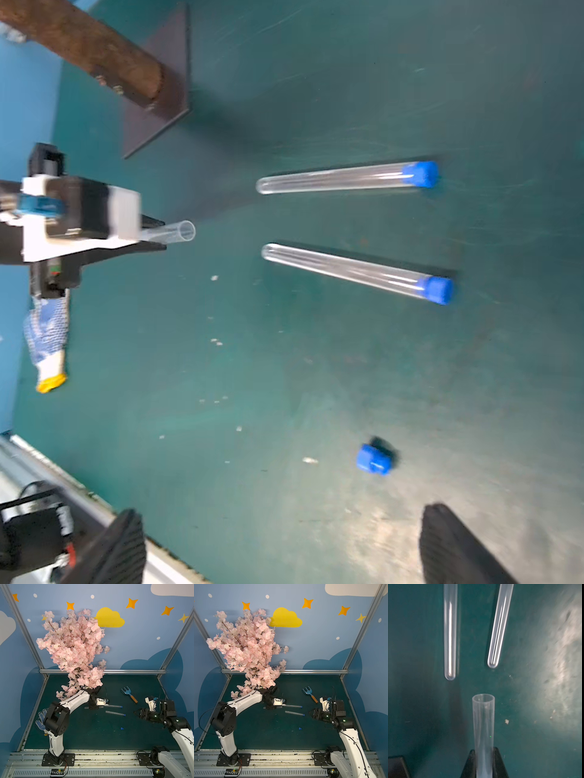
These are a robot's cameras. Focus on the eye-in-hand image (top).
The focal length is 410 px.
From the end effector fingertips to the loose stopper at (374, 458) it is 7.6 inches.
